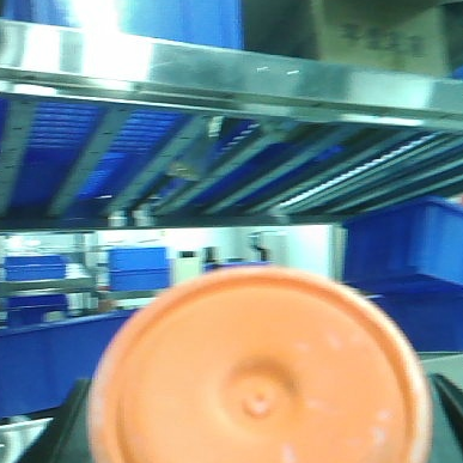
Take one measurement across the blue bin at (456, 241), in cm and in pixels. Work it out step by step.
Physical size ≈ 18.9 cm
Endpoints: (455, 204), (458, 287)
Size in pixels = sqrt((458 - 455)^2 + (287 - 204)^2) = 83 px
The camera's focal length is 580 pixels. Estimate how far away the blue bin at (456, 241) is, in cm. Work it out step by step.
Distance from the camera = focal length * physical size / size in pixels = 580 * 18.9 / 83 = 132.1 cm
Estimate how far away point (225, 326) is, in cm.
9.1
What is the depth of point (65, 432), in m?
0.097
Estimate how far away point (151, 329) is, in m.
0.090
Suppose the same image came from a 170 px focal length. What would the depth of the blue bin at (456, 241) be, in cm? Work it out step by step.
Distance from the camera = focal length * physical size / size in pixels = 170 * 18.9 / 83 = 38.7 cm
